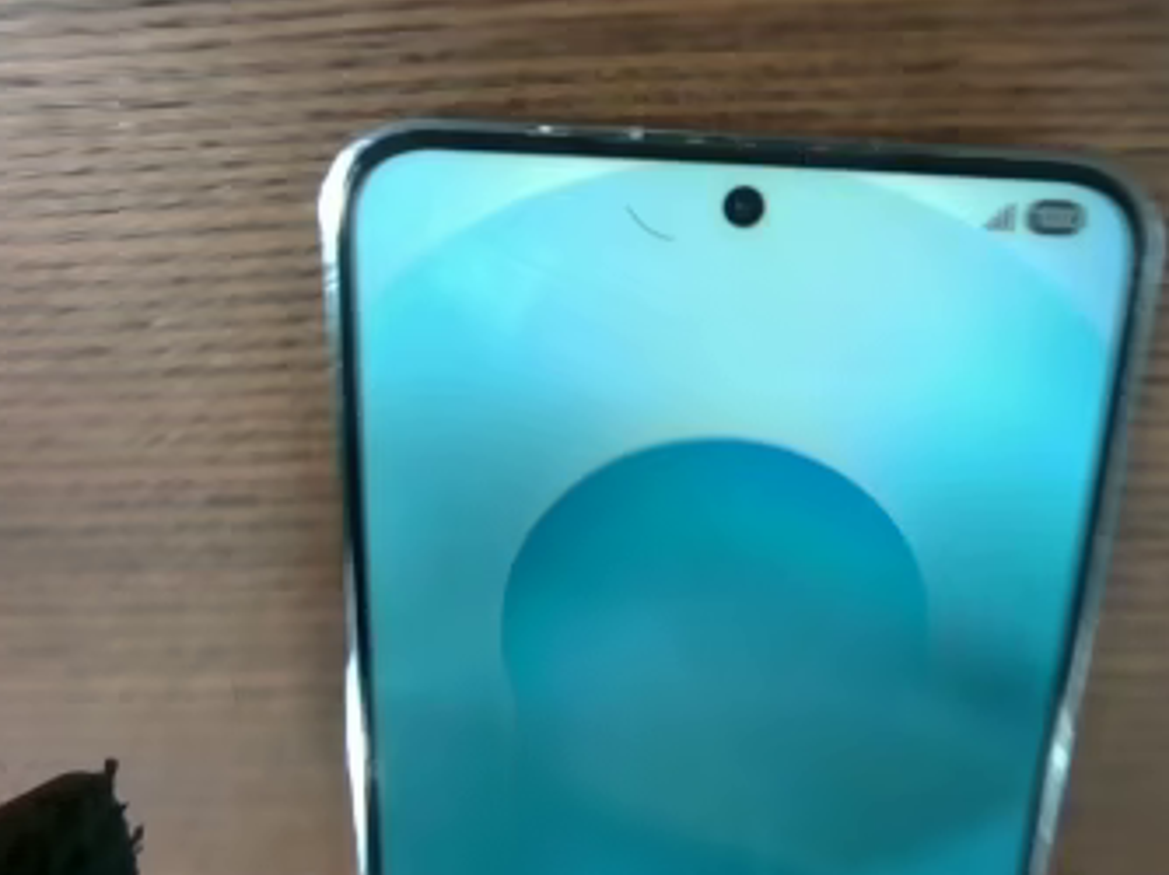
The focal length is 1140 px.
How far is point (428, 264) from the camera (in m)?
0.097
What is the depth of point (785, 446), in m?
0.102
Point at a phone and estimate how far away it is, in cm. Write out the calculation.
Pixel: (736, 365)
Edge pixels: (348, 595), (1093, 595)
Span in pixels = 1093 − 348 = 745 px
Real span ≈ 7.0 cm
Depth = focal length × real span ÷ span in pixels = 1140 × 7.0 ÷ 745 = 10.7 cm
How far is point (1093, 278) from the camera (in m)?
0.098
